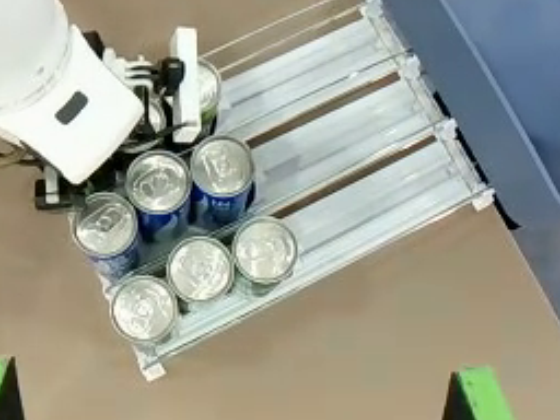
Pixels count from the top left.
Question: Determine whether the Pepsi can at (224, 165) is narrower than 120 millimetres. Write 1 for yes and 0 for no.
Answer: 1

